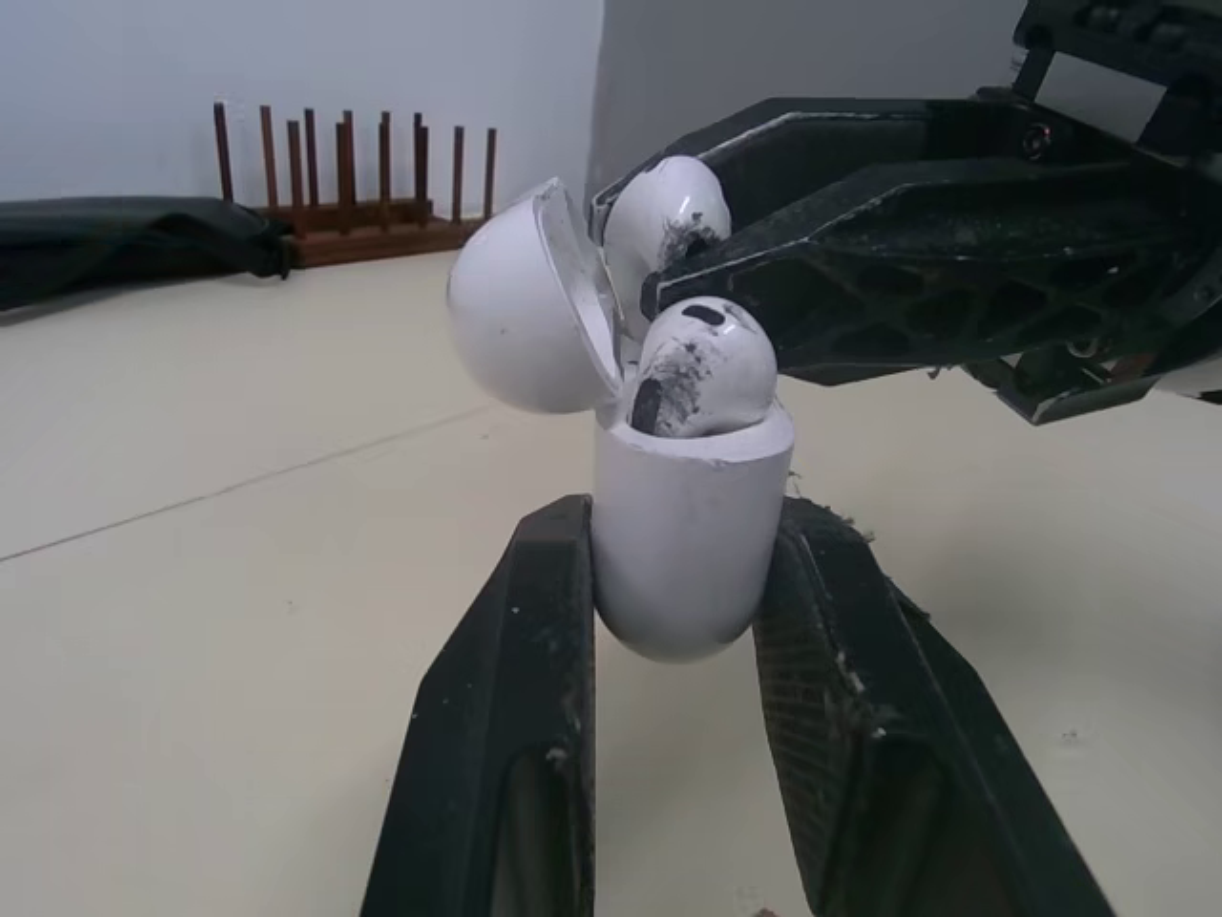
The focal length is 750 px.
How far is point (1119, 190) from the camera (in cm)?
10.2
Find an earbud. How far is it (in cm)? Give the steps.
Position in the image: (707, 381)
Endpoints: (696, 436), (722, 300)
Apparent size = √((722 − 696)² + (436 − 300)²) = 138 px
Physical size ≈ 1.4 cm
Depth = focal length × physical size / apparent size = 750 × 1.4 / 138 = 7.6 cm
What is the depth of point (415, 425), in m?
0.346
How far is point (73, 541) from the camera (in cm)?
24.0
